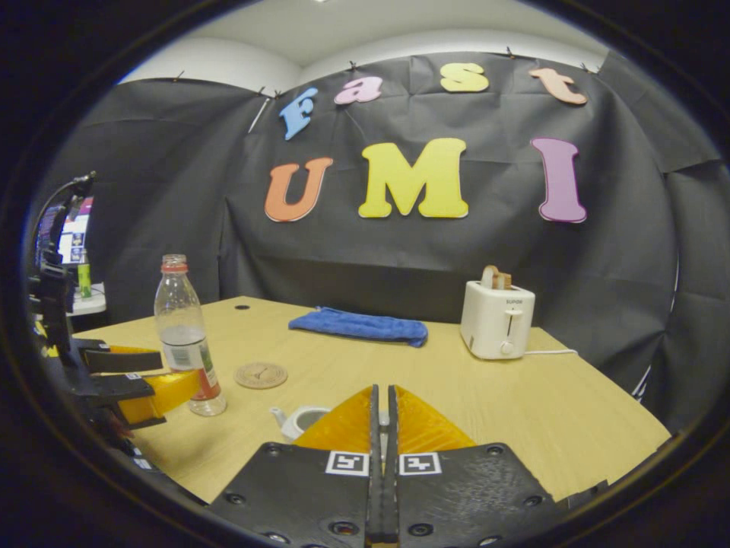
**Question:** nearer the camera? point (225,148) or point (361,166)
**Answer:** point (361,166)

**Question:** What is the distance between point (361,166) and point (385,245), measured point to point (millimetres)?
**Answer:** 351 millimetres

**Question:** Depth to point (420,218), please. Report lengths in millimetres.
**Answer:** 704 millimetres

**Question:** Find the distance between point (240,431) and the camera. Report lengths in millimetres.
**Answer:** 202 millimetres

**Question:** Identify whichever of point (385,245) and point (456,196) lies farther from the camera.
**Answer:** point (385,245)

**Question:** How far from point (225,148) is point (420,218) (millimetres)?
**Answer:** 1127 millimetres

